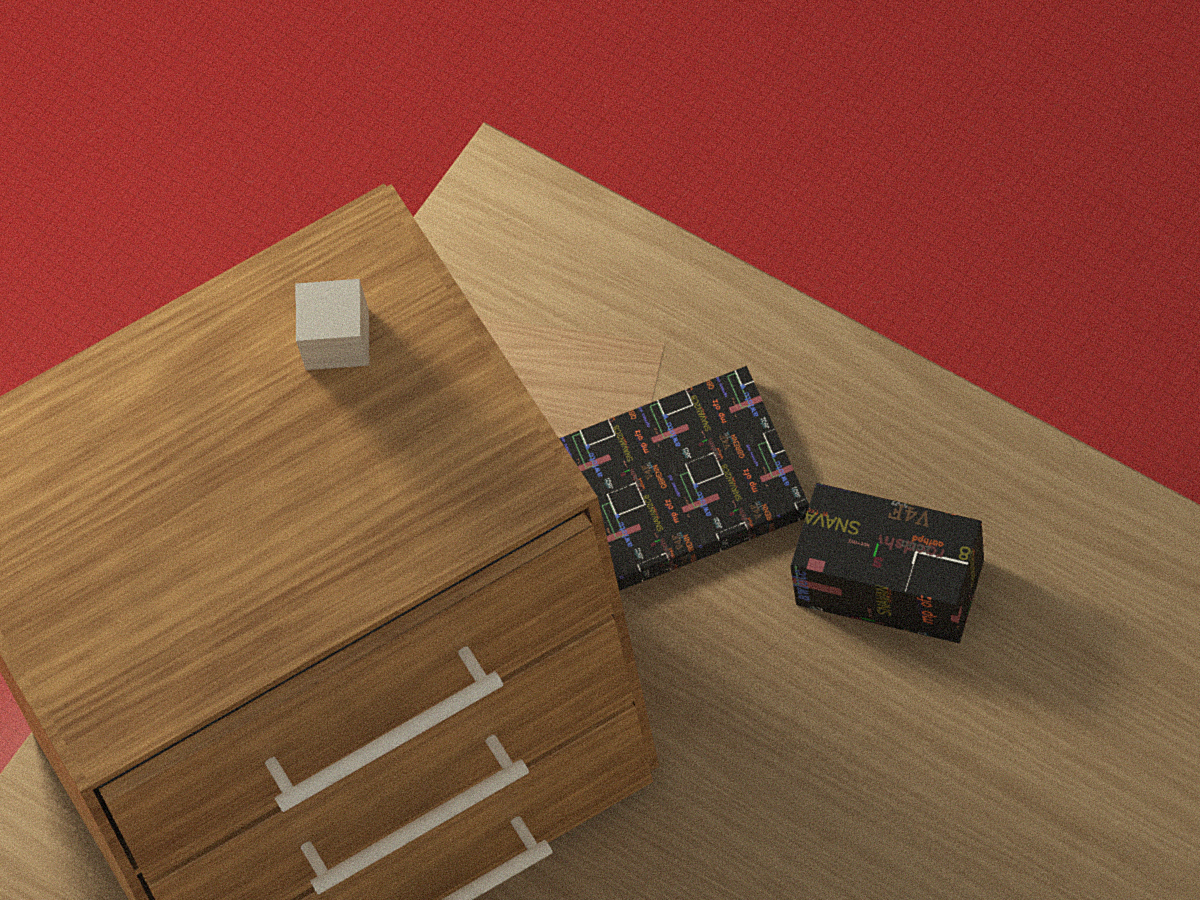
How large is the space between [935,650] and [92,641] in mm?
723

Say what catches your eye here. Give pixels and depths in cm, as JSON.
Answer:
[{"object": "book", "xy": [688, 476], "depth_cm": 358.9}]

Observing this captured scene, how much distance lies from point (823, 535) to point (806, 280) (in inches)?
35.54

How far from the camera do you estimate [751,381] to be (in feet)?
11.872

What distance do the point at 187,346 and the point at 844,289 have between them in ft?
4.244

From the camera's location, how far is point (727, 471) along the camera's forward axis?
3588 mm

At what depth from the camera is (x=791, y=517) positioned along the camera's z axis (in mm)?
3576

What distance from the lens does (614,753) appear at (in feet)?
11.210

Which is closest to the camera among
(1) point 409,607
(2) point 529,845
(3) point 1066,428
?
(1) point 409,607

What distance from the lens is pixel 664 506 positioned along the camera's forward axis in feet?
11.746

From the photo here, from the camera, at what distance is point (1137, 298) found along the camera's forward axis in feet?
14.227

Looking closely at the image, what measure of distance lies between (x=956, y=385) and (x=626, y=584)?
295 mm

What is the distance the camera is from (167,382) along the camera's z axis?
10.388 feet

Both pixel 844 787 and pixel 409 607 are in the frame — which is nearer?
pixel 409 607

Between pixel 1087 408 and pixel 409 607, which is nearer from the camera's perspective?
pixel 409 607

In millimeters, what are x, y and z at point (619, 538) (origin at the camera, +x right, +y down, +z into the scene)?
(14, 66, 3572)

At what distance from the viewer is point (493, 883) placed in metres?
3.395

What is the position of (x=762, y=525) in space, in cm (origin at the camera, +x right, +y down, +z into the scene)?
(12.1, 5.6, 357.0)
